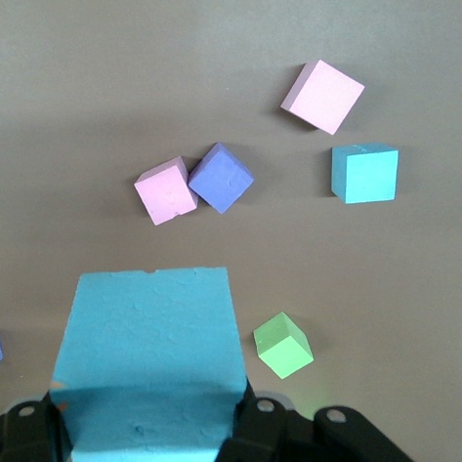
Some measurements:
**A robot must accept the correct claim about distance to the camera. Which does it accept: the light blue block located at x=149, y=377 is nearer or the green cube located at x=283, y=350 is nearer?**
the light blue block is nearer

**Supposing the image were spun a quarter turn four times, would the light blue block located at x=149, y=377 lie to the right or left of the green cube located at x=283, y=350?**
left

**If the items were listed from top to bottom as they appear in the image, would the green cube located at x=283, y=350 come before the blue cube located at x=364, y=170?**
no

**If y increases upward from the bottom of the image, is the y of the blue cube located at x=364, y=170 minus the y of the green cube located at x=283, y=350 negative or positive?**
positive

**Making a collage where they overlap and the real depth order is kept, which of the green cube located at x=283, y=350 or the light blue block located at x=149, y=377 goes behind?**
the green cube

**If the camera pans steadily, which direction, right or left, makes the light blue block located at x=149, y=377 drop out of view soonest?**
right

